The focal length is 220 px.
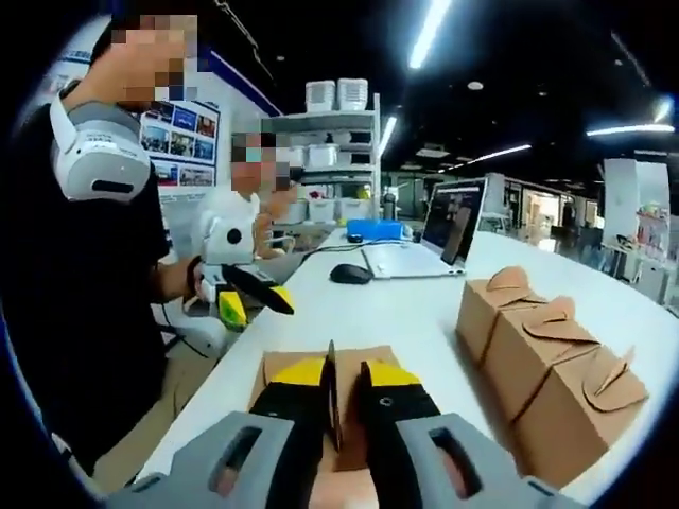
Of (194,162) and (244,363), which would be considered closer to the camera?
(244,363)

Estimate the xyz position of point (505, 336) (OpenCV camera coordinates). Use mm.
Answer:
(160, 80, 170)

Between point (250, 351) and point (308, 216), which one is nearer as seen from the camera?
point (250, 351)

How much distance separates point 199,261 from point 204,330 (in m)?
0.219

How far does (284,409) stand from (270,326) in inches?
11.35

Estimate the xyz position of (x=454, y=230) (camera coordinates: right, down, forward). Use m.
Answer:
(0.319, -0.074, 0.591)

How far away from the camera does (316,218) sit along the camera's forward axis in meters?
2.213

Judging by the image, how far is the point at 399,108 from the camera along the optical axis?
10.795 feet

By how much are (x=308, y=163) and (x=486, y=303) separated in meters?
2.285

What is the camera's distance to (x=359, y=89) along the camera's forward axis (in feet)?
6.236

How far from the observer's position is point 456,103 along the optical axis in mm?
2651

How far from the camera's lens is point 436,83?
2238mm

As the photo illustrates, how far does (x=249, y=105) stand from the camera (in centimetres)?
226.7

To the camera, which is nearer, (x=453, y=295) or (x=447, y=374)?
(x=447, y=374)

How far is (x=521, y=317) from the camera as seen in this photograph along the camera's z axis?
6.52 inches

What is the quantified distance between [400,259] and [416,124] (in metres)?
4.331

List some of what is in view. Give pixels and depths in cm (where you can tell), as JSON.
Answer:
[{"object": "table", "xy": [425, 306], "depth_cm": 38.5}, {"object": "seated person", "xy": [255, 208]}, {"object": "laptop", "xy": [431, 240], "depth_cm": 75.6}, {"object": "mouse", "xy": [350, 274], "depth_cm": 50.8}]

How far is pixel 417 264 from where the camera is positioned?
60.1 centimetres
